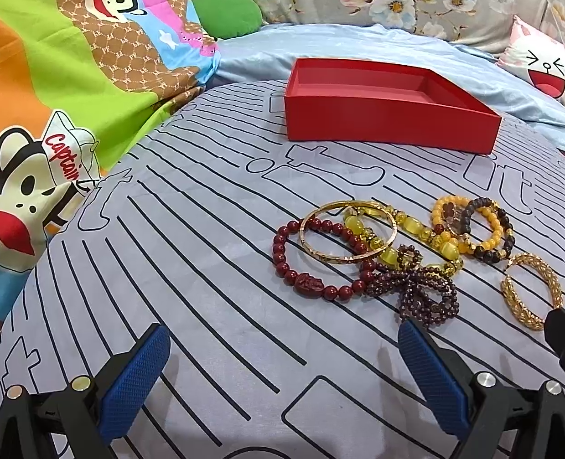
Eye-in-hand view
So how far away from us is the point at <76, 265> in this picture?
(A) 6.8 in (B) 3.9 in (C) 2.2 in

A

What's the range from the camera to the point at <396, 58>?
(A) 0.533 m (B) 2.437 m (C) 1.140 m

A

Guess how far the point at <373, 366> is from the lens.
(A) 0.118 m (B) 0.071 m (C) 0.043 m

A

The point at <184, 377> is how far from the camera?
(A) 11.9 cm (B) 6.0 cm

A

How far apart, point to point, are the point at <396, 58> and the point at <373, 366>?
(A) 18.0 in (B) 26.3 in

B

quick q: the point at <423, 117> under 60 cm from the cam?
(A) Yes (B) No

A

